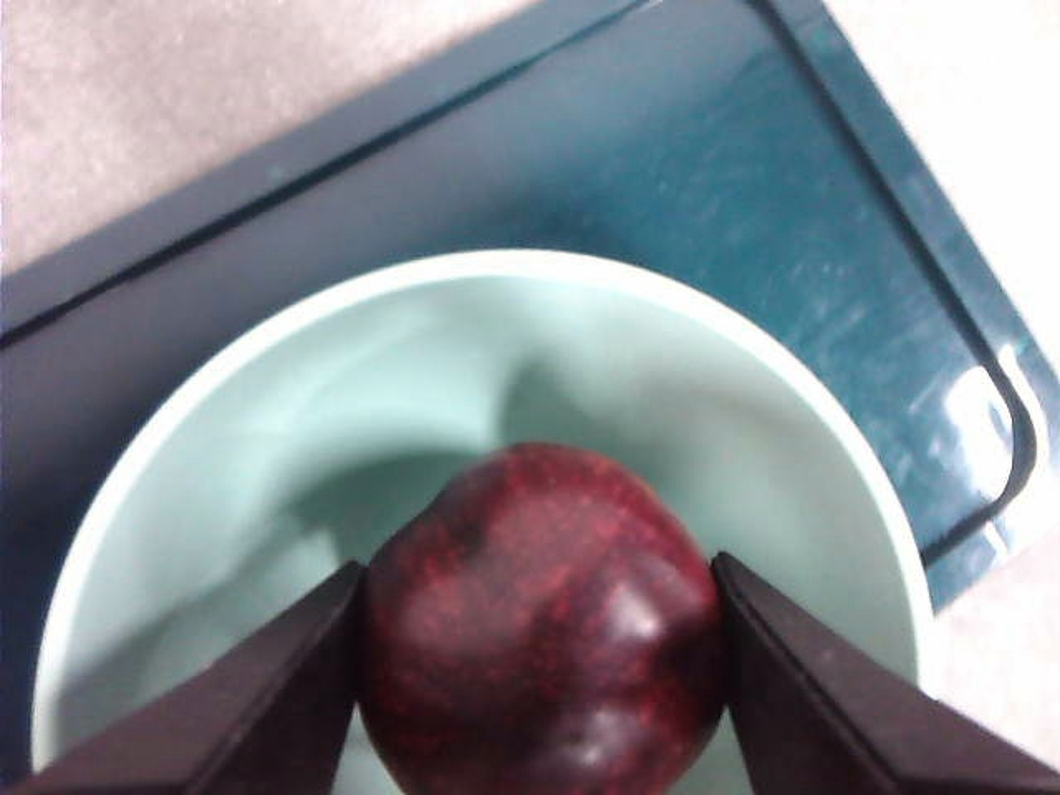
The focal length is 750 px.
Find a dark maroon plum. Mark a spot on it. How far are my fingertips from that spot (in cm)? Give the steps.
Where the fingertips would meet: at (548, 579), depth ≈ 12.3 cm
Dark maroon plum: at (542, 613), depth ≈ 9.7 cm
Forward = object depth − fingertip depth = 9.7 − 12.3 = -2.6 cm
Right of the fingertips ≈ -0.1 cm
Down from the fingertips ≈ -0.2 cm
Total distance = √(forward² + right² + down²) = √((-2.6)² + (-0.1)² + (-0.2)²) = 2.6 cm
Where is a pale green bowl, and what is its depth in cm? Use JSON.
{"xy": [322, 429], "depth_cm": 13.5}
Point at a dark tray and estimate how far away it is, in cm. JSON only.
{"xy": [713, 144], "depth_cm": 17.5}
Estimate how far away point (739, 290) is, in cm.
17.2
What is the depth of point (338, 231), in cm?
15.9
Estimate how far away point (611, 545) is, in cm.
10.2
